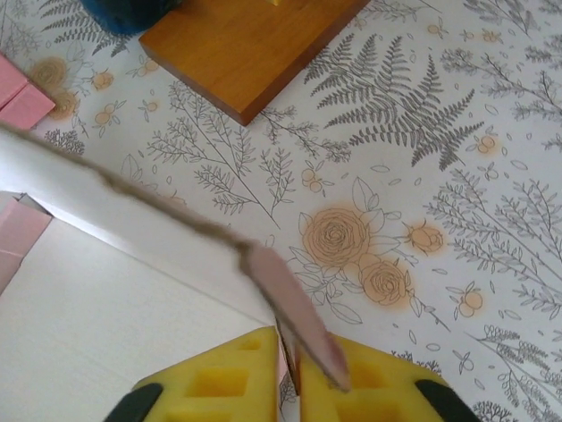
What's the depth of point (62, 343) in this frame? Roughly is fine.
22 cm
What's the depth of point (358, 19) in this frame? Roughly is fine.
29 cm
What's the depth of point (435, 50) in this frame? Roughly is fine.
27 cm
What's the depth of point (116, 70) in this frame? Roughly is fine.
30 cm
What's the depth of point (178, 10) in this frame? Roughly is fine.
29 cm
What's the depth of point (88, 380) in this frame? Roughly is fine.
21 cm
